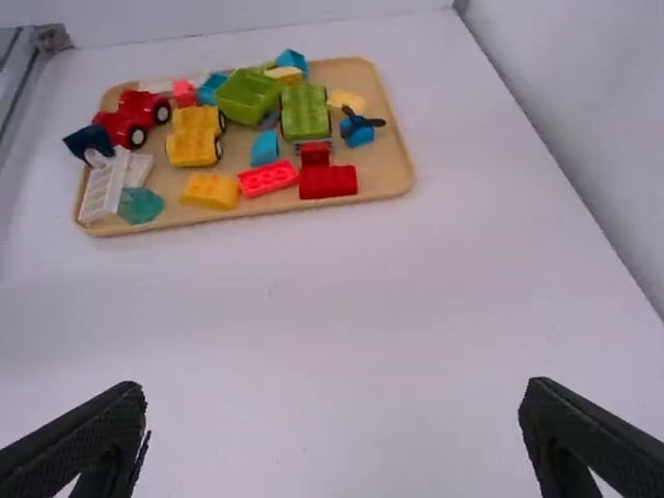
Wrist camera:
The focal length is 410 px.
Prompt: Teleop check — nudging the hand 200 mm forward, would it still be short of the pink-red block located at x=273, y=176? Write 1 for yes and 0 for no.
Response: 1

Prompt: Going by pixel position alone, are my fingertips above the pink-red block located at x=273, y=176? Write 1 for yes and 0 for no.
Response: 0.

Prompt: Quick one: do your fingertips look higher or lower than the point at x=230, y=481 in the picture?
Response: The fingertips are higher in the picture.

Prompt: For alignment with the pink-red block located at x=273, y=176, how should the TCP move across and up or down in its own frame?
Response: Shift 70 mm to the left and 51 mm down.

